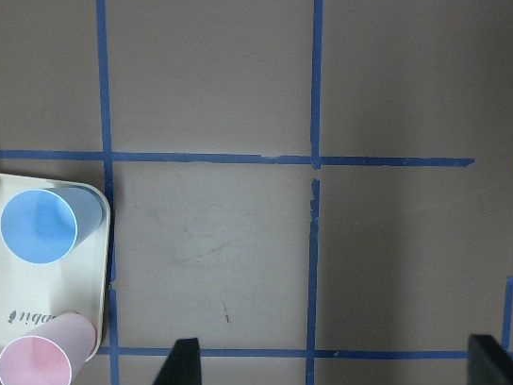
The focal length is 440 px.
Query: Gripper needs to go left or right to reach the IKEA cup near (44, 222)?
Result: Left.
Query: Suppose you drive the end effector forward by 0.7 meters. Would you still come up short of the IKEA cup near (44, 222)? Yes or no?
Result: no
